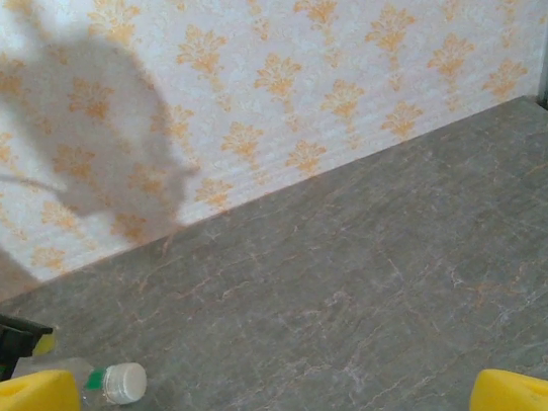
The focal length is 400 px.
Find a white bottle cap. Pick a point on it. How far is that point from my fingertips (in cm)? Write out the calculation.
Where the fingertips would meet: pixel (274, 388), depth ≈ 9.3 cm
White bottle cap: pixel (125, 380), depth ≈ 40.5 cm
Forward = object depth - fingertip depth = 40.5 - 9.3 = 31.2 cm
Right of the fingertips ≈ -15.2 cm
Down from the fingertips ≈ 10.9 cm
Total distance = sqrt(forward^2 + right^2 + down^2) = sqrt(31.2^2 + (-15.2)^2 + 10.9^2) = 36.4 cm
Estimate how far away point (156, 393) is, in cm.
43.3
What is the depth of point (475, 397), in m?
0.093
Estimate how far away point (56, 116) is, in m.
0.471
